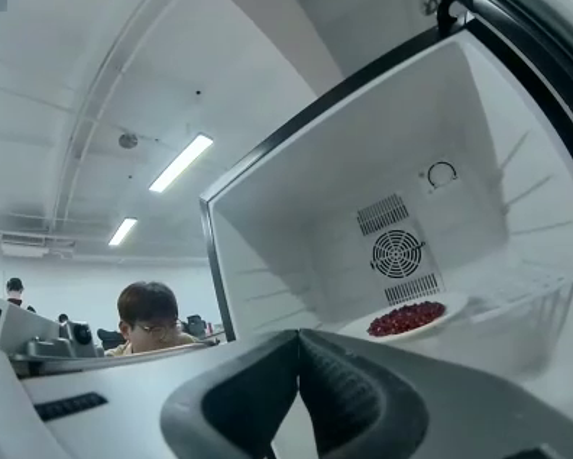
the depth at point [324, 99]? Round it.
Maybe 21 centimetres.

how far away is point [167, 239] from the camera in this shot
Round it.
541 centimetres.

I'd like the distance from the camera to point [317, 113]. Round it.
Roughly 21 centimetres.

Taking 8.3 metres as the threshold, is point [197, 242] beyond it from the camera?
nope

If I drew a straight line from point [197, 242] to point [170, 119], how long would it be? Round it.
They're about 389 centimetres apart.

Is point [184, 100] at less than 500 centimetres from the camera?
yep

